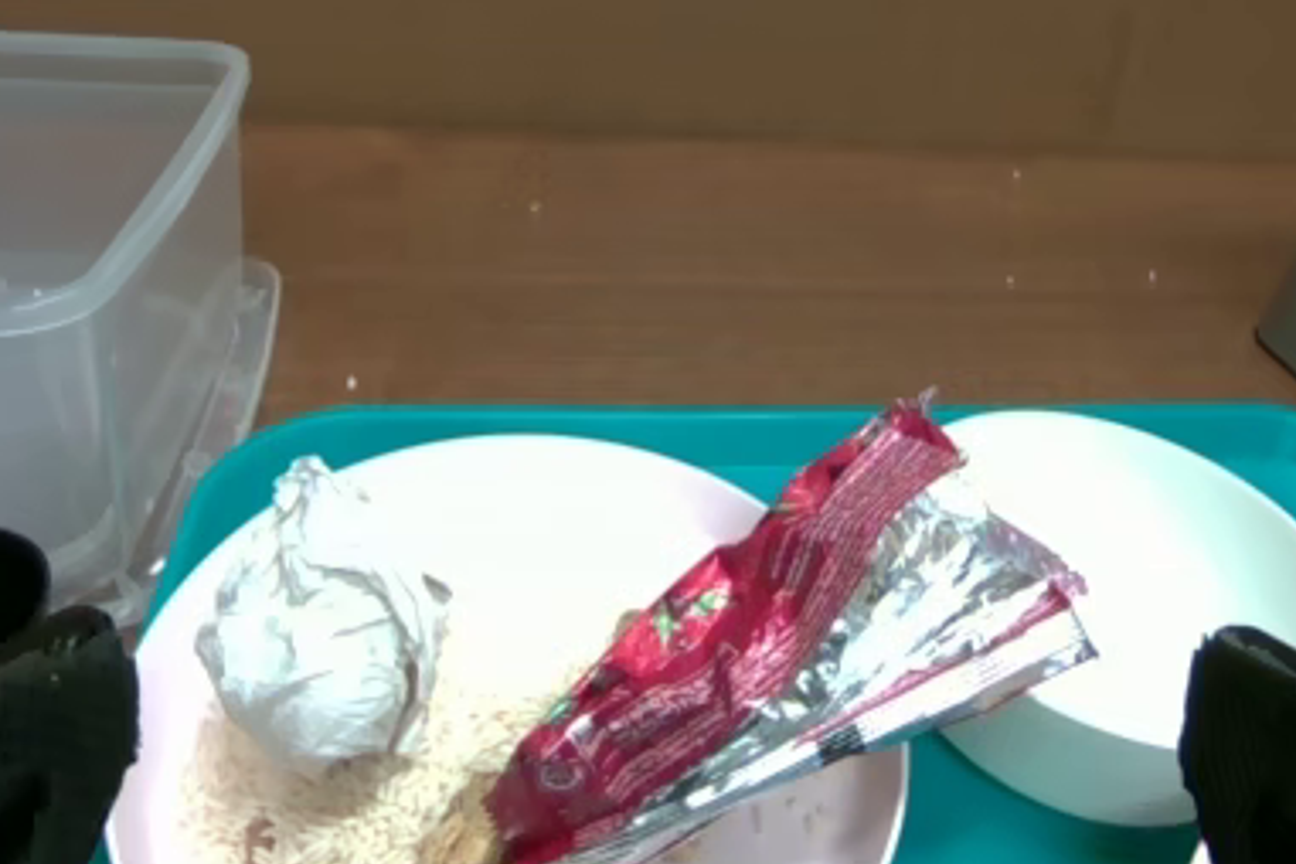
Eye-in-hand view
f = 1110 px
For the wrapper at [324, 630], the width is 5.2 cm.
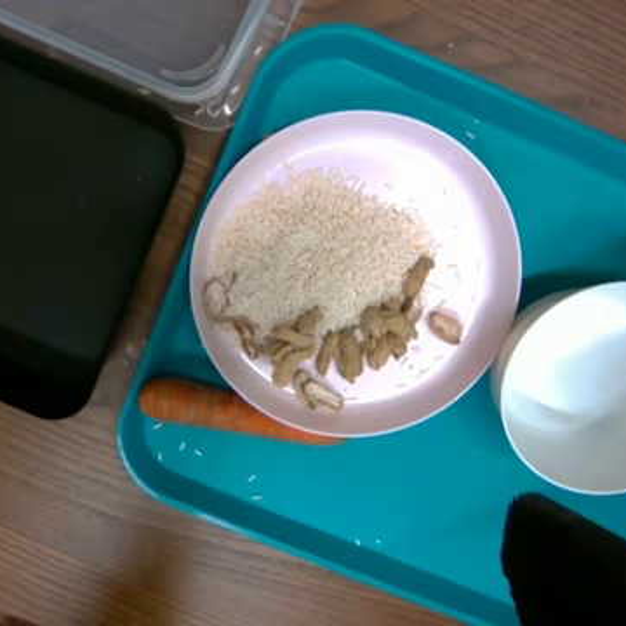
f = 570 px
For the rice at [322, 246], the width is 10.9 cm.
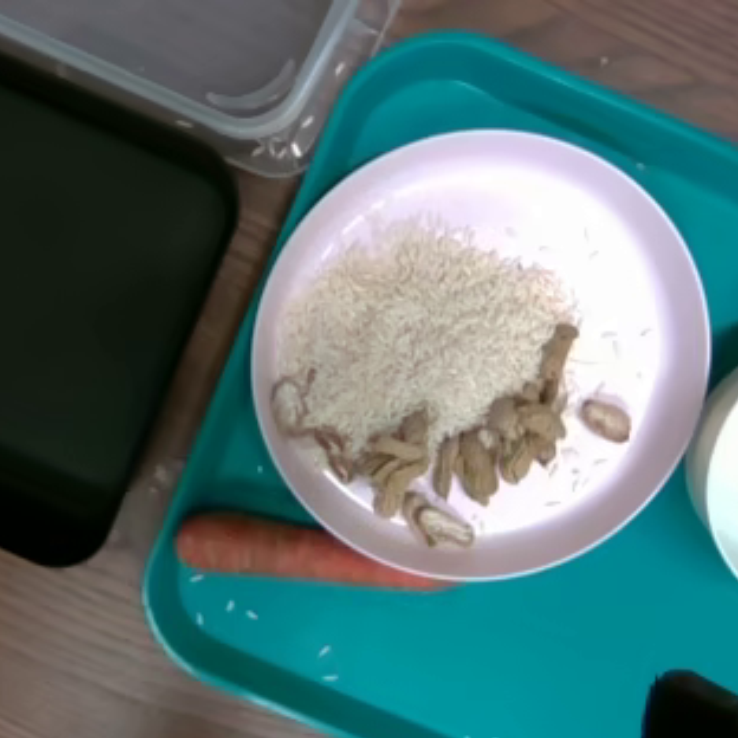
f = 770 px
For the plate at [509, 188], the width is 18.6 cm.
